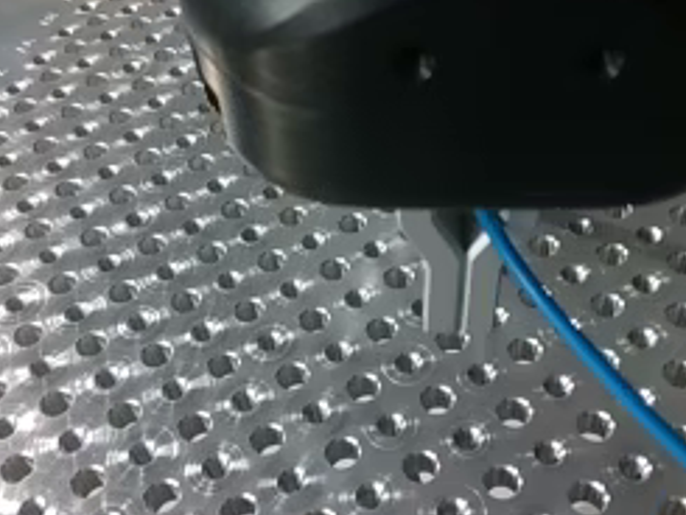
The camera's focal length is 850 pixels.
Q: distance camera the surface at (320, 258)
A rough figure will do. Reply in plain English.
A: The range from the camera to the surface at (320, 258) is 26 cm.
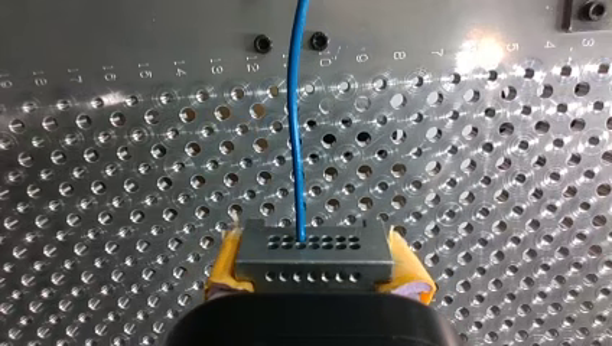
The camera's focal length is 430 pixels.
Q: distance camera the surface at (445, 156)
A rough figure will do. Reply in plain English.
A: The range from the camera to the surface at (445, 156) is 25 cm.
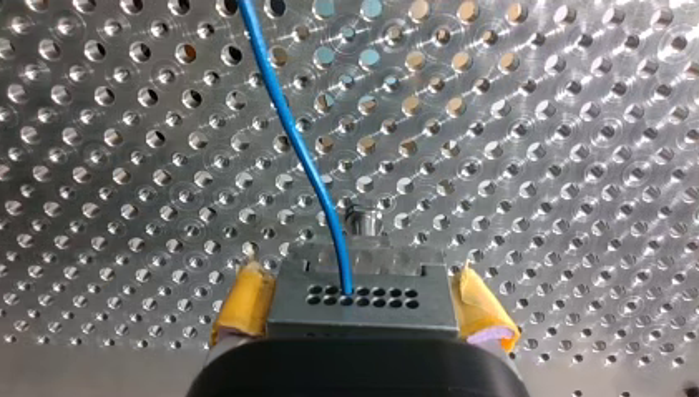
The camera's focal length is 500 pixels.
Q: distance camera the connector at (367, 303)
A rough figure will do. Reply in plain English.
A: The range from the camera to the connector at (367, 303) is 11 cm.
